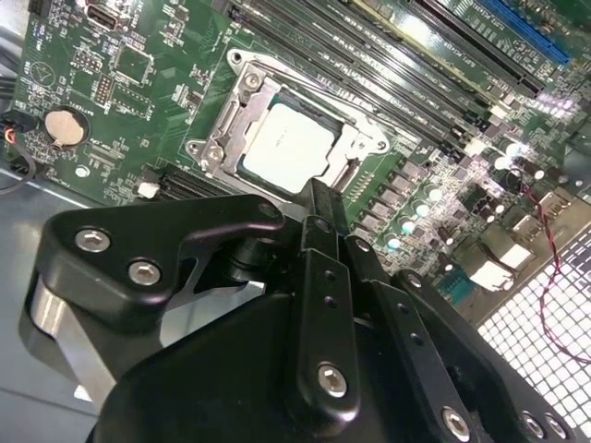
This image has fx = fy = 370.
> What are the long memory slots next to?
The long memory slots are next to the CPU socket.
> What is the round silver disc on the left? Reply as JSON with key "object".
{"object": "coin cell battery"}
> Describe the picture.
A black robotic gripper is held over a green computer motherboard with an exposed processor in its socket.
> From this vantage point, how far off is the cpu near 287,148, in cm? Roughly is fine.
21 cm
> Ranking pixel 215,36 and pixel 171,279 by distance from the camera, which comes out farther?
pixel 215,36
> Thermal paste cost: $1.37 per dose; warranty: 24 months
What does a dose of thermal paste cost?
$1.37 per dose
